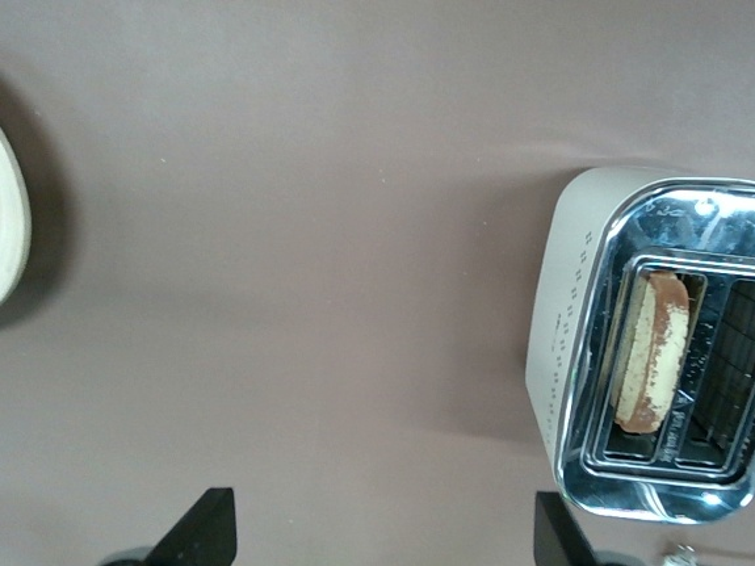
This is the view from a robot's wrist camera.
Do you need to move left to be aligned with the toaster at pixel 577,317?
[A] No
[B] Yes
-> A
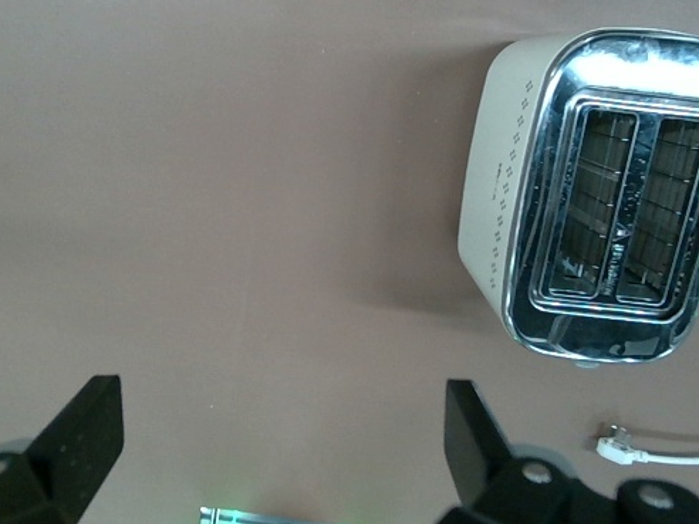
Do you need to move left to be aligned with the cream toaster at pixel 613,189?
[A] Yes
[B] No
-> B
